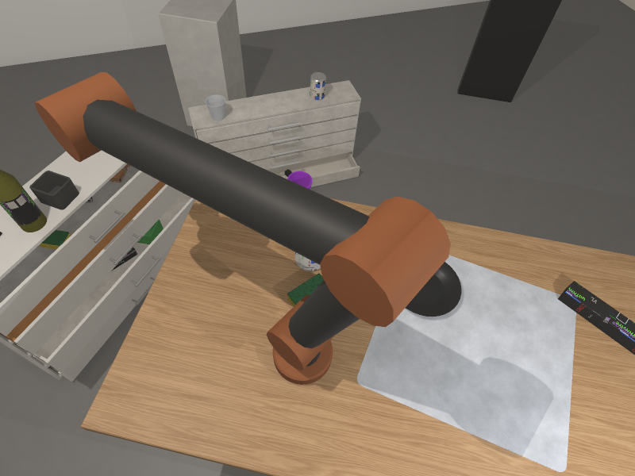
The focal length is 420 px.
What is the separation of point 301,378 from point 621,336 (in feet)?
2.40

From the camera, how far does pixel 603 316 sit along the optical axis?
37.85 inches

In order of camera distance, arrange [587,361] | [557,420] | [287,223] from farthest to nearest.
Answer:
[587,361] > [557,420] > [287,223]

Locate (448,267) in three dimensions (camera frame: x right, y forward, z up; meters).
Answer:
(0.325, 1.041, -0.074)

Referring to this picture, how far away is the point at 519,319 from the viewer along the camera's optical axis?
3.249 ft

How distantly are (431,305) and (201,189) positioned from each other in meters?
0.67

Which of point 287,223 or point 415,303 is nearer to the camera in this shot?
point 287,223

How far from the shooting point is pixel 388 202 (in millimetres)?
462

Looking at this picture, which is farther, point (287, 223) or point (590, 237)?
point (590, 237)

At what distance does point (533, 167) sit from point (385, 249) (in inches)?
95.54

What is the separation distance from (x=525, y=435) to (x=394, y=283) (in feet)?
2.17

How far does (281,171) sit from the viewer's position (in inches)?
92.57

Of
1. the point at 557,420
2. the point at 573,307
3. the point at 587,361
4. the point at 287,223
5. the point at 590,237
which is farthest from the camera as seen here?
the point at 590,237

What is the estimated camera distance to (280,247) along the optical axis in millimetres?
1079

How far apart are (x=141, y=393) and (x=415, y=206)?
0.71 m

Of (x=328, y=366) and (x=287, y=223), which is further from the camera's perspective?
(x=328, y=366)

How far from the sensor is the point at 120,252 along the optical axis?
153.5 cm

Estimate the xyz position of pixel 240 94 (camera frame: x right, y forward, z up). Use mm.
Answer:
(-462, 2499, 860)

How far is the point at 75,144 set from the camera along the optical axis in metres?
0.60

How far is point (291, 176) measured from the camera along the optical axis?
1.13 m

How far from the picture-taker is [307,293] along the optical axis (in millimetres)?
972

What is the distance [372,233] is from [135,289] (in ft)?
5.31

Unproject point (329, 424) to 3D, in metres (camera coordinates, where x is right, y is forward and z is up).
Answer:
(0.025, 0.839, -0.373)
